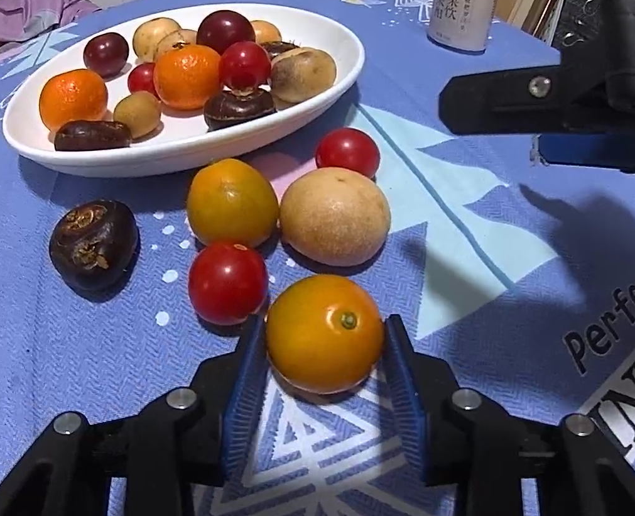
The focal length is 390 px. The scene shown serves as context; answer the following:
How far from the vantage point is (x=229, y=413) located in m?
0.076

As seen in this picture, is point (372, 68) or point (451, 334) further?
point (372, 68)

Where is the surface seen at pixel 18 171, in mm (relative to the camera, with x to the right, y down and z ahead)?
(-202, -54, 198)

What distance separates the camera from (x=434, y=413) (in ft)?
0.251

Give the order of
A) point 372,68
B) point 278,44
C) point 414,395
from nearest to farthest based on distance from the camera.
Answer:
1. point 414,395
2. point 278,44
3. point 372,68

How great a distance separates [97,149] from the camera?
160mm

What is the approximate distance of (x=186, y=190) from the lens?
190mm

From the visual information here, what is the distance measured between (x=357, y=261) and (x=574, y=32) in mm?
1267

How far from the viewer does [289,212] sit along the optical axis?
152mm

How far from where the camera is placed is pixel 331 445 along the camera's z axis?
11.8cm

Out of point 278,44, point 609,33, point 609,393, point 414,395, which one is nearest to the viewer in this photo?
point 609,33

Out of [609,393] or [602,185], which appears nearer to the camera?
[609,393]

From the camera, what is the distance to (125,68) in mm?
271

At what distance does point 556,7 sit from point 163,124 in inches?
49.31

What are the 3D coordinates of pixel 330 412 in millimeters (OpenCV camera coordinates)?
(4, 53, 125)

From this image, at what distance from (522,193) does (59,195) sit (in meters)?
0.266

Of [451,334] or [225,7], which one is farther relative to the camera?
[225,7]

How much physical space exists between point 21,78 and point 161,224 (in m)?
0.330

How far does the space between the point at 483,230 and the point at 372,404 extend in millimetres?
103

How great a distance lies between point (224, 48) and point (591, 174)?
26.3 centimetres

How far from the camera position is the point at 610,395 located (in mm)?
120

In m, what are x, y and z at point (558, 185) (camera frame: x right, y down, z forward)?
(0.150, -0.043, 0.204)

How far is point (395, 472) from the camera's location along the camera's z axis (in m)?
0.111
